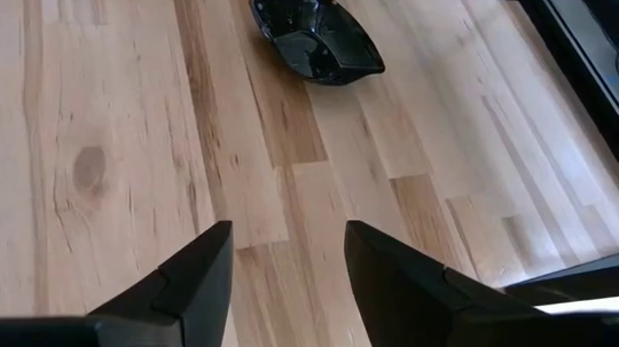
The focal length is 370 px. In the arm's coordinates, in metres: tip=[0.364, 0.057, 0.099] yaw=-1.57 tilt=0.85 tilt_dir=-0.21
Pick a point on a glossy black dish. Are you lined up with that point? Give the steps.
Glossy black dish: pixel (319, 39)
Where the gripper would land if it went straight down: (231, 292)
Offset right in the picture ~ 0.057 m
Offset up in the picture ~ 0.183 m
Picture right, in the arm's axes = (cos(yaw), sin(yaw)) = (cos(-1.57), sin(-1.57)) = (0.001, -1.000)
Picture up, in the arm's axes = (-sin(yaw), cos(yaw)) = (1.000, 0.001)
Move = offset right * picture right + offset up * picture up = 0.057 * (0.001, -1.000) + 0.183 * (1.000, 0.001) = (0.183, -0.057) m
Goal = tip + move = (0.364, 0.057) + (0.183, -0.057) = (0.547, 0.000) m
Length of the move = sqrt(0.183**2 + (-0.057)**2) = 0.192 m
Lined up (within 0.02 m)? 0.192 >= 0.02, so no
